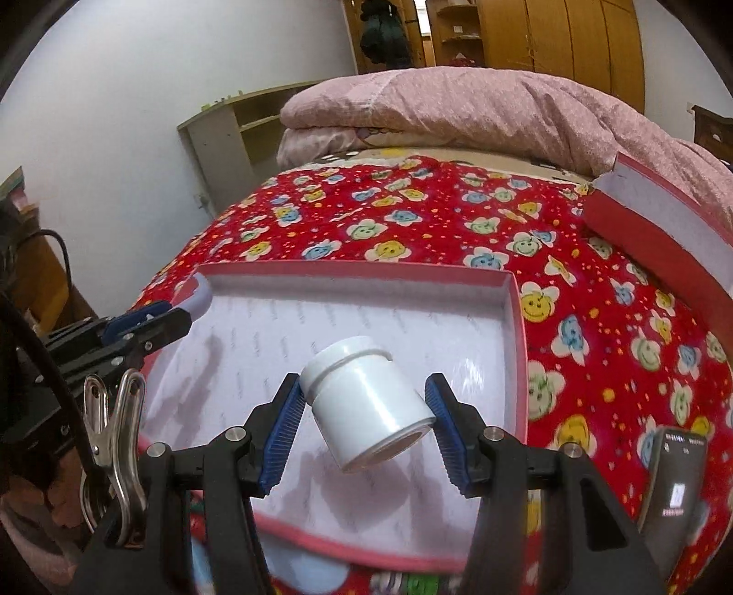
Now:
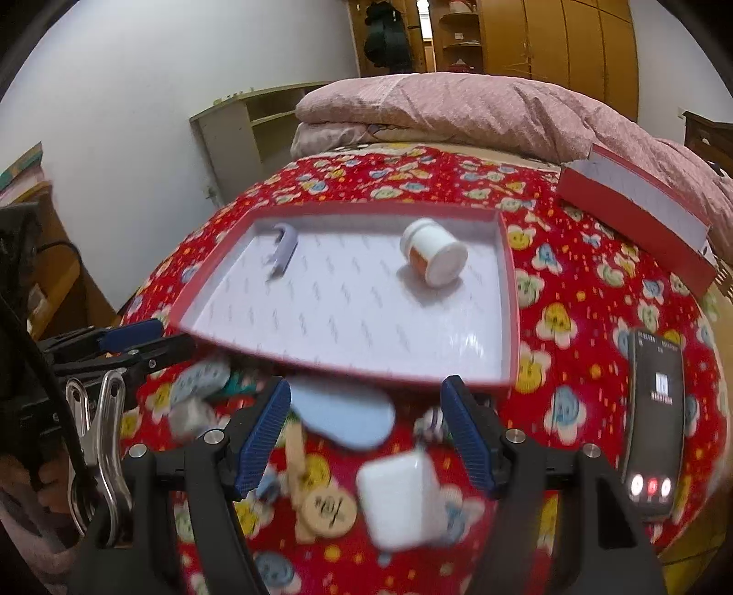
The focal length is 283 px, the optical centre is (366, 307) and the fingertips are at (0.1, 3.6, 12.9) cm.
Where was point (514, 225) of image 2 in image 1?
[530, 283]
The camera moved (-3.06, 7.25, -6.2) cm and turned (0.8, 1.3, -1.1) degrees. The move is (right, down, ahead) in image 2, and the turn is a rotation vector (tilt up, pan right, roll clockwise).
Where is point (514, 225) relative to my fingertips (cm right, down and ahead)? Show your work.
Match in image 1: (530, 283)
Lens distortion: too large to triangulate
Estimated depth: about 26.5 cm
Right of the camera: about 15.8 cm
Down from the camera: about -8.8 cm
From the fingertips = (right, down, depth) - fingertips = (15.8, -8.8, 26.5) - (0.1, 3.6, 12.9) = (15.7, -12.4, 13.6) cm
If I closed now, would that point be between the fingertips? no
